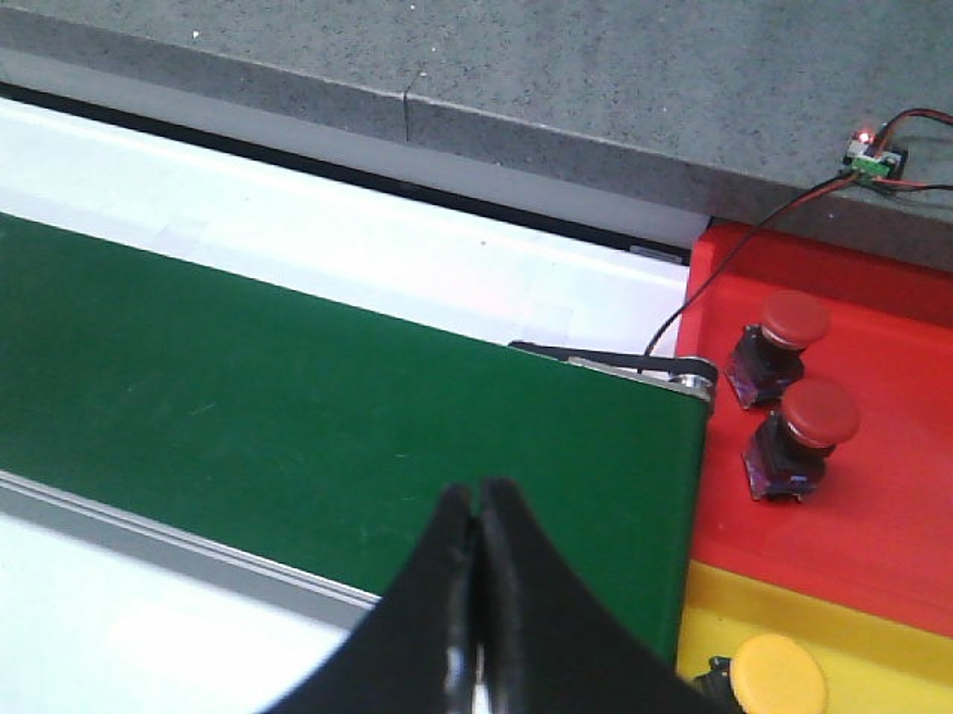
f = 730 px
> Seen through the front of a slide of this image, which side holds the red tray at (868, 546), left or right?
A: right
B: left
A
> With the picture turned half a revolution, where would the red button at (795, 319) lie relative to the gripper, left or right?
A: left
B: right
A
